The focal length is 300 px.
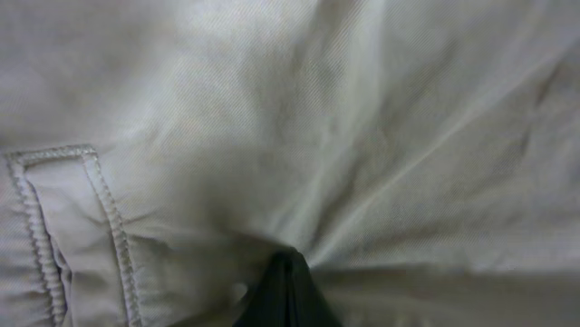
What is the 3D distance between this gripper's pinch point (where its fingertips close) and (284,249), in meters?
0.011

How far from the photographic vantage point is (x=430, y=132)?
107 millimetres

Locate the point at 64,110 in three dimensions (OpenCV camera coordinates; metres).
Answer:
(-0.080, -0.019, 0.103)

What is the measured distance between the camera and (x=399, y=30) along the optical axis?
10.6 centimetres

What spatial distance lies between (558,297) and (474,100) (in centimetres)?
7.7

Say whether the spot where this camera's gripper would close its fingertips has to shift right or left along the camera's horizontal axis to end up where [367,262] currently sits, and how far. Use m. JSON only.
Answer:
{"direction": "right", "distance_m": 0.029}

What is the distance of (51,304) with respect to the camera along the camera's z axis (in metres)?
0.100

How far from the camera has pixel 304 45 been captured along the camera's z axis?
0.104m

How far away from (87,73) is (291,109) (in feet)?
0.240

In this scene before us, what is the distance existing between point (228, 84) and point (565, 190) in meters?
0.128

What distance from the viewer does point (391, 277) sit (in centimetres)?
10.7

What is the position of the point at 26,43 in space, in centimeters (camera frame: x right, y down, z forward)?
(-9.2, -4.2, 10.1)

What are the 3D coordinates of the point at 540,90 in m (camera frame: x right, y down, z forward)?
(0.091, -0.027, 0.107)

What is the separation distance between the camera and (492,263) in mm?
107

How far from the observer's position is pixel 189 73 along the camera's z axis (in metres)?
0.105

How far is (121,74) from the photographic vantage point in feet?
0.340

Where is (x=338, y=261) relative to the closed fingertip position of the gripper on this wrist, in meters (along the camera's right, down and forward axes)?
(0.018, 0.001, 0.010)

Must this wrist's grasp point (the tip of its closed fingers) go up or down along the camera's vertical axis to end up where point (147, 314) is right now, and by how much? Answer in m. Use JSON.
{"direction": "down", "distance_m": 0.019}

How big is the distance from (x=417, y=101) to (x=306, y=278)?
0.074 meters

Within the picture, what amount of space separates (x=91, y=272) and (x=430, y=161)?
126 mm

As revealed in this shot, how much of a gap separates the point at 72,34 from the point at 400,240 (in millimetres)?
137

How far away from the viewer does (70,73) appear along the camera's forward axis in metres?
0.102
